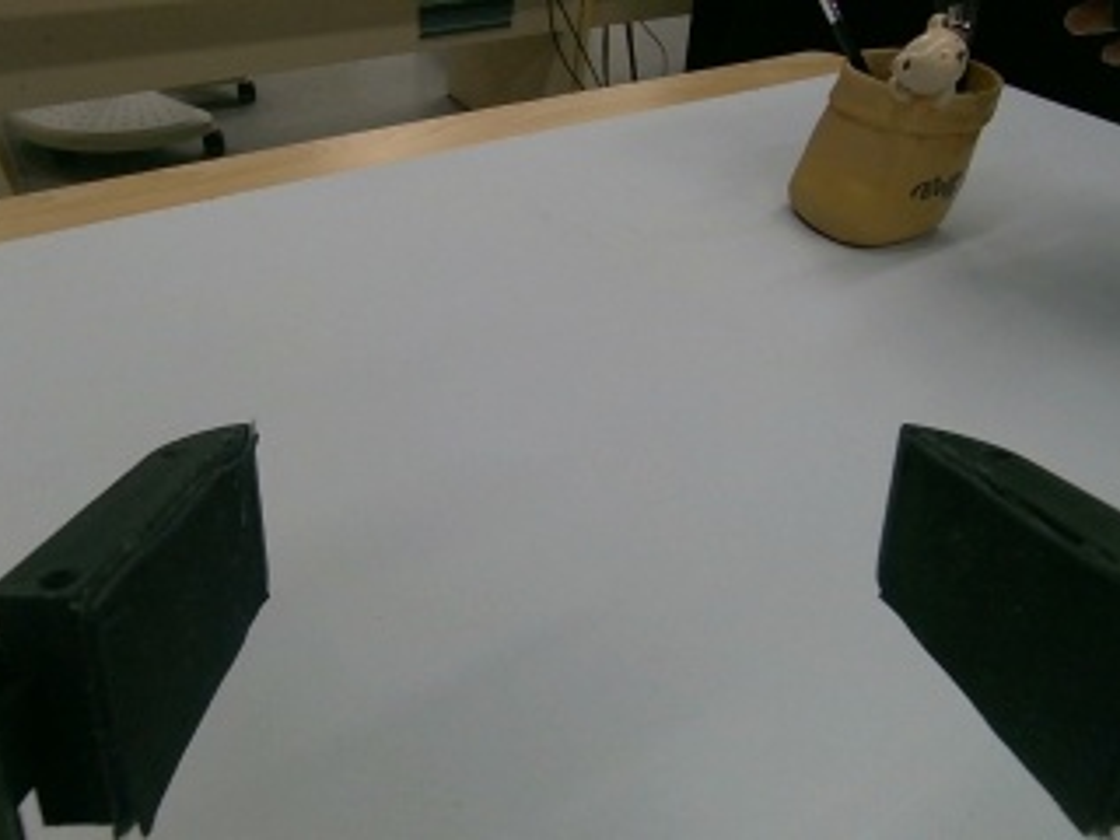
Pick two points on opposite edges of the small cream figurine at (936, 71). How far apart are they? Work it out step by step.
Real size ≈ 2.6 cm
Edges: (909, 46), (953, 86)
Size in the image = √((953 − 909)² + (86 − 46)²) = 59 px
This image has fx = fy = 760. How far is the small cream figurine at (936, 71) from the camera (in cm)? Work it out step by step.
Depth = focal length × real size / size in the image = 760 × 2.6 / 59 = 33.5 cm
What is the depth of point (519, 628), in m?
0.220
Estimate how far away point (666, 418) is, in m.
0.289
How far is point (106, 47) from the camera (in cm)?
124.7
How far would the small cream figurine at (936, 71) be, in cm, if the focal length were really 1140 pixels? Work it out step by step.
Depth = focal length × real size / size in the image = 1140 × 2.6 / 59 = 50.2 cm
